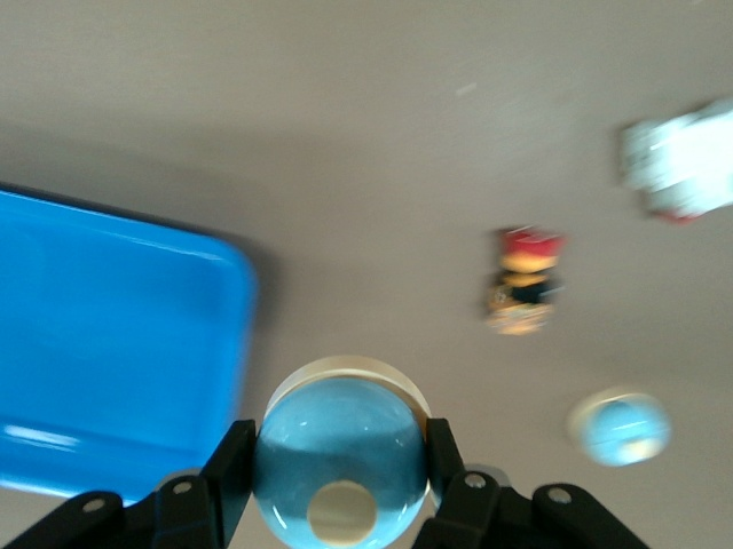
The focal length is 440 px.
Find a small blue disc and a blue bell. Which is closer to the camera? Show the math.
Small blue disc: at (620, 429), depth ≈ 35.9 cm
Blue bell: at (340, 463), depth ≈ 12.4 cm
Depths: 12.4 < 35.9
Closer: blue bell
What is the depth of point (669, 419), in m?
0.39
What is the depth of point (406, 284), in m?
0.36
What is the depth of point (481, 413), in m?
0.39
